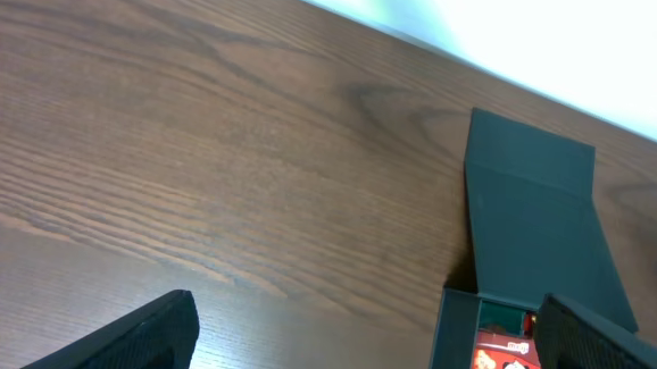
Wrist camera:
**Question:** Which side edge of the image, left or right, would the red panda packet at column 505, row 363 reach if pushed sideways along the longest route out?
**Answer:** Left.

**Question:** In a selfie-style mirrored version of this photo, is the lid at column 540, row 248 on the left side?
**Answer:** Yes.

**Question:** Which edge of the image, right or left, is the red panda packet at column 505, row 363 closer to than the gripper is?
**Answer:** Right.

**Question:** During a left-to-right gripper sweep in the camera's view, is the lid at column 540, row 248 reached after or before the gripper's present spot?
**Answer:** After.

